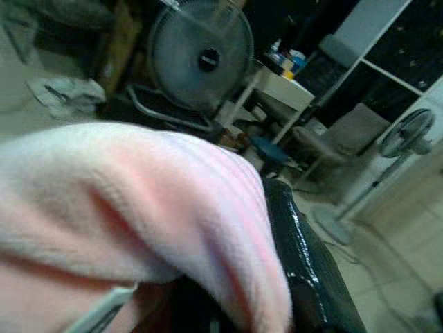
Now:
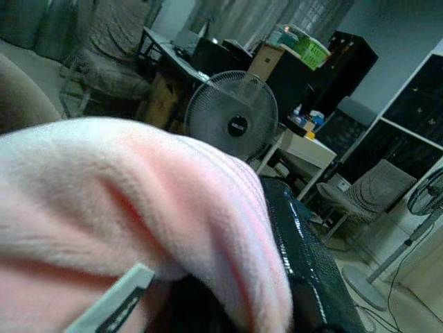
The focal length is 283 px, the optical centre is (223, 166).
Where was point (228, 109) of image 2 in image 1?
[198, 40]
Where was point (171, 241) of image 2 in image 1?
moved
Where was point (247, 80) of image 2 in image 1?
[220, 6]
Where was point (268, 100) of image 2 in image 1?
[244, 31]
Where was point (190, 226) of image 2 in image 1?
moved
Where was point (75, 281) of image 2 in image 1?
moved
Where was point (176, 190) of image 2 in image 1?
moved
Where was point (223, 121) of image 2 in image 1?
[193, 54]
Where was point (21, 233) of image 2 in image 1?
moved
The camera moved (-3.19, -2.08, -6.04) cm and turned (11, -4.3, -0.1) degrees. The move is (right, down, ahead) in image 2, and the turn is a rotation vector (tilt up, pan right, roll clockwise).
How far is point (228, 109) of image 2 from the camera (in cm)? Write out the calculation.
In image 1: (198, 40)
Lens distortion: small
Corrected for the turn = (198, 40) rotated by (-11, 4.3, 0.1) degrees = (220, 101)
Shift in x = 220 - 228 = -8 px, too small to triangulate
Estimated depth: about 119.2 cm
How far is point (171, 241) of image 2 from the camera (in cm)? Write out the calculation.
In image 1: it moved, so can't triangulate
Estimated depth: about 5.7 cm
